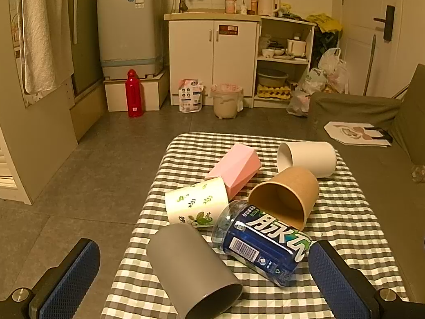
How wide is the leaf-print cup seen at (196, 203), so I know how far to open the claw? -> 6 cm
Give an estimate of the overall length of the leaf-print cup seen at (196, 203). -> 8 cm
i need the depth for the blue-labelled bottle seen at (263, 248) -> 26 cm
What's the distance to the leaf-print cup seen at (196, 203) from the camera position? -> 32 cm
